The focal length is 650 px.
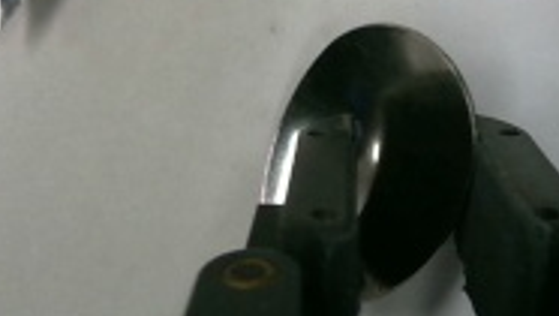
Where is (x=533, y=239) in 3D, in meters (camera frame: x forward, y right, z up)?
(0.068, 0.028, -0.009)

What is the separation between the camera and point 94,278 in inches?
5.00

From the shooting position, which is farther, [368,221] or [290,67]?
[290,67]

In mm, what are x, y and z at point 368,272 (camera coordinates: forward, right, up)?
(90, 12, -16)

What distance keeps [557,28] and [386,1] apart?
1.19 inches

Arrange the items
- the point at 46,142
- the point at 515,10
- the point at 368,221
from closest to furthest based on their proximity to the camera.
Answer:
the point at 368,221 → the point at 515,10 → the point at 46,142

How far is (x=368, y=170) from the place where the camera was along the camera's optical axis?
89mm

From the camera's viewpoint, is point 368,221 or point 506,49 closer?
point 368,221

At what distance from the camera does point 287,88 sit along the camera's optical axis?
0.12 metres

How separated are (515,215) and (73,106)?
8.7 cm

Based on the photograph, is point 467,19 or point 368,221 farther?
point 467,19

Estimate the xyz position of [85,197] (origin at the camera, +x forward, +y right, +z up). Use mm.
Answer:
(127, -36, -7)

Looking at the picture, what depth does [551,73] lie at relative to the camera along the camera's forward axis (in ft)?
0.35

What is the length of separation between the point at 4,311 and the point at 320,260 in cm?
8.4

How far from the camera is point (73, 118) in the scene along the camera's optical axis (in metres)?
0.13

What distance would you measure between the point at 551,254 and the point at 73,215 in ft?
0.30

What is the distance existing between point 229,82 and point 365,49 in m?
0.04

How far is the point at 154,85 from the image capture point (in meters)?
0.12

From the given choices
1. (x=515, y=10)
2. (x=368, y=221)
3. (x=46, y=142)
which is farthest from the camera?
(x=46, y=142)

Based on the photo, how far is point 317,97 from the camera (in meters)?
0.10

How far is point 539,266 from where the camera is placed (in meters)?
0.07

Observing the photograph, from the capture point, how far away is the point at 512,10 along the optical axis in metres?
0.11

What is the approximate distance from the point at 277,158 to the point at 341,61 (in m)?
0.02
